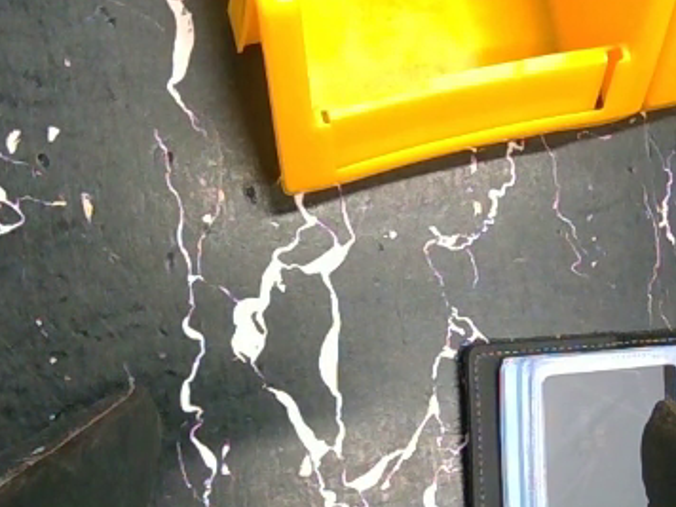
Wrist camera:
What's the distance from my viewpoint to point (525, 373) (meters)?
Somewhere near 0.274 meters.
What is the distance between point (56, 352) and point (525, 373), measured point to point (meters)?
Estimated: 0.152 meters.
Tell me the distance from the viewpoint to point (56, 352). Use meters.
Around 0.262 meters.
What distance is there between point (637, 278) and point (46, 76) (meters)?
approx 0.212 meters
So how far is point (619, 135) from point (114, 488) (meters)?
I'd say 0.232 meters.
Check the photo: how much farther is point (551, 14) than point (114, 488) (meters)?
Something like 0.157 meters.
